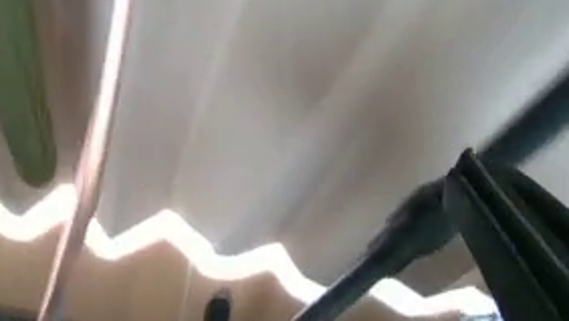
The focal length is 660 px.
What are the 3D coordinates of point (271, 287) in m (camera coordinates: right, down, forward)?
(-0.023, 0.213, 1.107)

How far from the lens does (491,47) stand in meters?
0.640

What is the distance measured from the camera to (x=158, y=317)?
1021 mm

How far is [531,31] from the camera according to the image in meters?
0.620

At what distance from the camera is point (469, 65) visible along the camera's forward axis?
665 mm

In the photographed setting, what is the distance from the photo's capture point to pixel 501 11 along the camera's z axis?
1.957ft

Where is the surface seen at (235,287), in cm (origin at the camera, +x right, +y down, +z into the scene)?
(-8.2, 21.1, 108.8)

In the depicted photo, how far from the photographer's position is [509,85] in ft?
2.249

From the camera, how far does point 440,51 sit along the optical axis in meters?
0.644

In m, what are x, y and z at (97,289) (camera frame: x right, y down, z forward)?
(-0.291, 0.203, 0.998)

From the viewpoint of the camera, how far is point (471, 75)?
0.678 meters

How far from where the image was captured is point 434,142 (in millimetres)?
792
